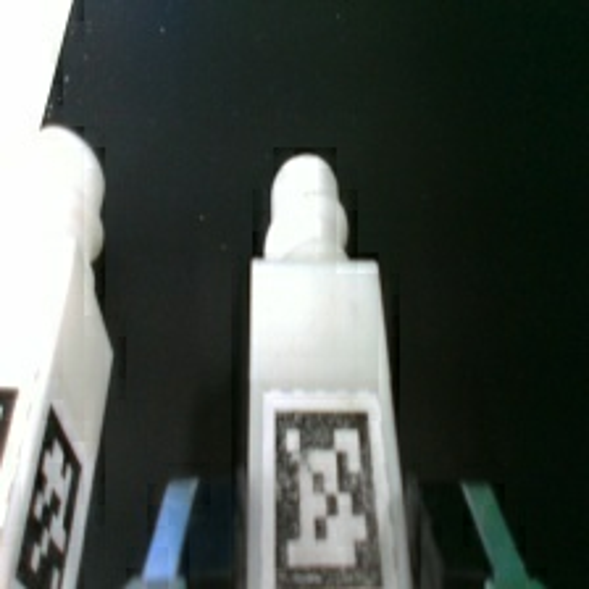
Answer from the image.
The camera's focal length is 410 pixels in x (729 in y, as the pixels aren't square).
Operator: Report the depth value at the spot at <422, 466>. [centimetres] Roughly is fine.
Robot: 11 centimetres
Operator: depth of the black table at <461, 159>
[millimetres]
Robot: 154 millimetres
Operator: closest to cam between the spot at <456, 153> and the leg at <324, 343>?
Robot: the leg at <324, 343>
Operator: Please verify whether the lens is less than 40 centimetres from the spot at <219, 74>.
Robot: yes
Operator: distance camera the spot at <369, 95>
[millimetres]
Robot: 161 millimetres
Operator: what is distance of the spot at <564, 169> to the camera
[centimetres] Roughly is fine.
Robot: 16 centimetres
